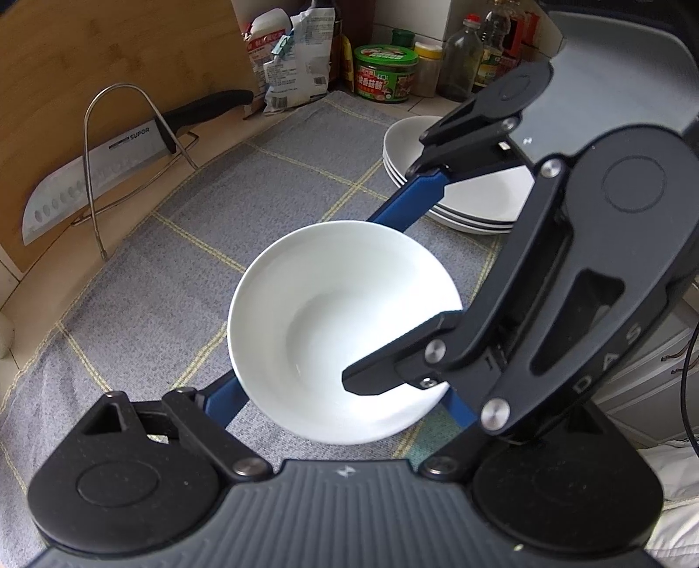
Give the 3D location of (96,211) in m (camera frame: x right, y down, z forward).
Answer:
(-0.278, -0.092, 0.274)

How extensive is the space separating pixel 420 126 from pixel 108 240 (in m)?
0.378

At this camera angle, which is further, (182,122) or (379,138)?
(379,138)

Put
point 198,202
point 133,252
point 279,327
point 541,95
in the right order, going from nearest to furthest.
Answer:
1. point 541,95
2. point 279,327
3. point 133,252
4. point 198,202

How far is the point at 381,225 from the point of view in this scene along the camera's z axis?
0.158 metres

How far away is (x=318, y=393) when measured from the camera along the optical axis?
0.490 feet

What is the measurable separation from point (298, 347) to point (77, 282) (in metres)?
0.269

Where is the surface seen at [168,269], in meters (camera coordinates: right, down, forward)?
(-0.162, -0.022, 0.264)

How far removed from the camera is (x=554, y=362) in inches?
2.38

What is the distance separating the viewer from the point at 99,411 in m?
0.072

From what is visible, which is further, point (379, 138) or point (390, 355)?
point (379, 138)

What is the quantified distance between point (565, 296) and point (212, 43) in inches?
16.46

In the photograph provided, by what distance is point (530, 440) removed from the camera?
0.060 m

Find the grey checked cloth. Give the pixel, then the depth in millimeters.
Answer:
(144, 284), 254 millimeters

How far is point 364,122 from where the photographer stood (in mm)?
415

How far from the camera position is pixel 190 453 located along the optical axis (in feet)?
0.198

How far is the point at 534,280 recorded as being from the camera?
7.7cm

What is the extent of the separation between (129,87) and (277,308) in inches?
10.00
